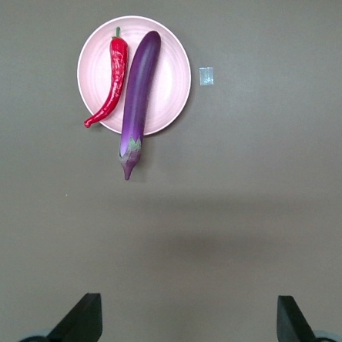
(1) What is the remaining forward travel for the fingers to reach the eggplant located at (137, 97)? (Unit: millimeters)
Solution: 348
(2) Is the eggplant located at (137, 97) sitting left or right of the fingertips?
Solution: left
